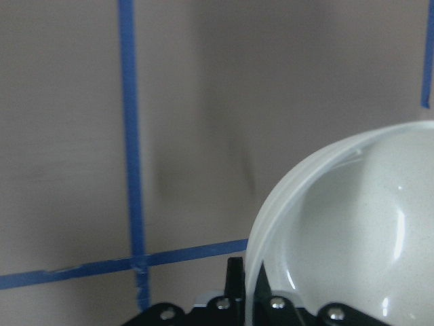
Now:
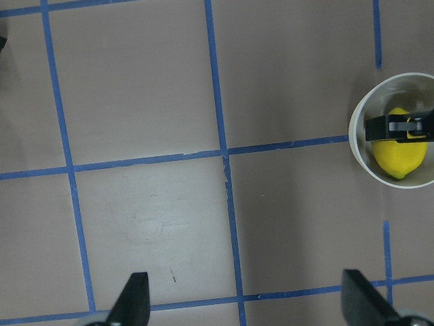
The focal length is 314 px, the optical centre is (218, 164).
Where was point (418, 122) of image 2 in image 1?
moved
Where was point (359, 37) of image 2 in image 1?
out of view
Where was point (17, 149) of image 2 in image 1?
out of view
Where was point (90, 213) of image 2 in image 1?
out of view
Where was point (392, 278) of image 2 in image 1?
out of view
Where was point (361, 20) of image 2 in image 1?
out of view
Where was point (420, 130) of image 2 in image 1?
moved
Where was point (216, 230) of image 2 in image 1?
out of view
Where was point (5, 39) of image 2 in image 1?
out of view
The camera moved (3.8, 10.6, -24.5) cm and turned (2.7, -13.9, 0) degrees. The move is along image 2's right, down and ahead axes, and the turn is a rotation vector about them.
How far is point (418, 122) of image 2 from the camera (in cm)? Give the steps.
In image 1: it moved, so can't triangulate
Depth ≈ 34.2 cm
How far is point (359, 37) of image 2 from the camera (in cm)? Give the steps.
In image 1: out of view, so can't triangulate
Depth ≈ 46.4 cm
